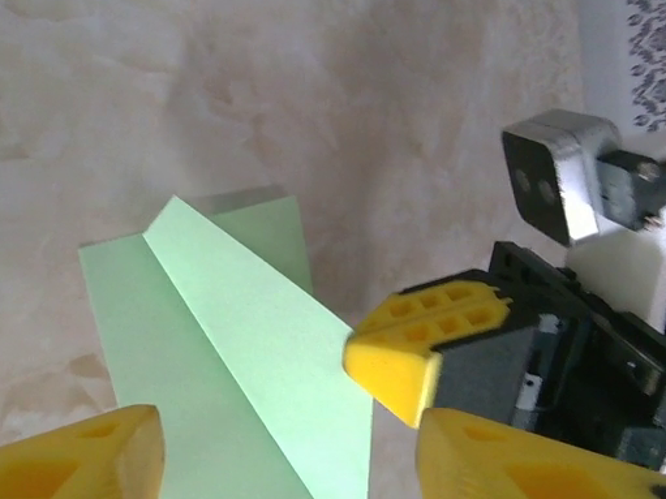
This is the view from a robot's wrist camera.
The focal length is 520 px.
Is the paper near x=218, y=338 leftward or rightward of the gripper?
left
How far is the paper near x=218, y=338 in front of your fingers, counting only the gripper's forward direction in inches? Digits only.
3.6
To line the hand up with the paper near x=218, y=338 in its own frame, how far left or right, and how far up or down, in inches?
left by 1.1; down by 1.8
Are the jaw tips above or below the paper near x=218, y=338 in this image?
below
